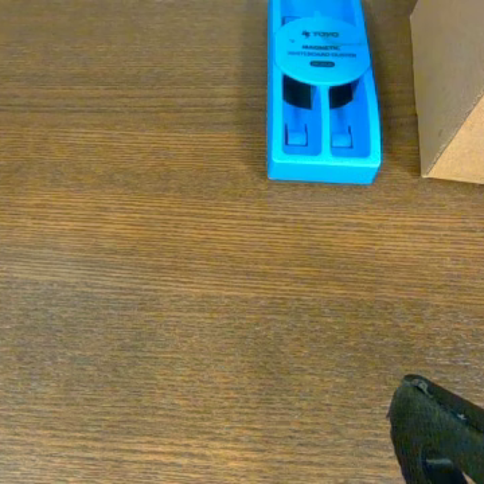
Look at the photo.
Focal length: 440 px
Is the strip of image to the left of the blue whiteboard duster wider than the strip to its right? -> yes
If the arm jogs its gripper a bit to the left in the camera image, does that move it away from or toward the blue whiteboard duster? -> away from
